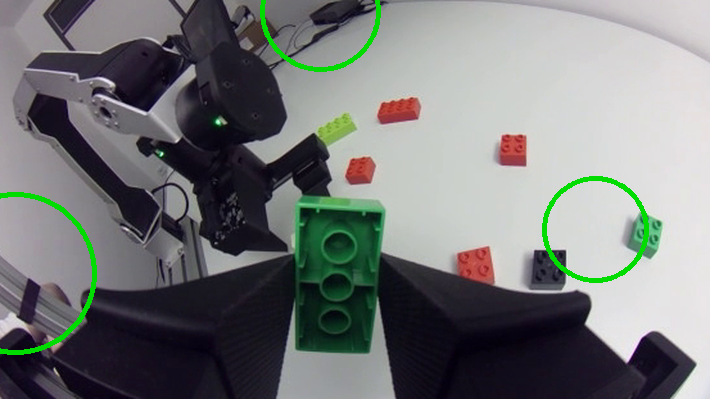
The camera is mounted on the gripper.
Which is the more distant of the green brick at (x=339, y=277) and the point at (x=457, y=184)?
Of the green brick at (x=339, y=277) and the point at (x=457, y=184), the camera is farther from the point at (x=457, y=184).
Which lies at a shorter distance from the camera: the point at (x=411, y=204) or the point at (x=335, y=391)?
Looking at the point at (x=411, y=204) and the point at (x=335, y=391), what sits nearer the lens is the point at (x=335, y=391).
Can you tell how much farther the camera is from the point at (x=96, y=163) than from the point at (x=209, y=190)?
From the viewpoint, the point at (x=96, y=163) is farther than the point at (x=209, y=190) by approximately 11.0 cm.
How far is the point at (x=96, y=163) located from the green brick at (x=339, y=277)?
The distance separating the point at (x=96, y=163) and the green brick at (x=339, y=277) is roughly 46.5 cm.
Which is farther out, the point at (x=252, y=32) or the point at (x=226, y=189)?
Given the point at (x=252, y=32) and the point at (x=226, y=189), the farther one from the lens is the point at (x=252, y=32).
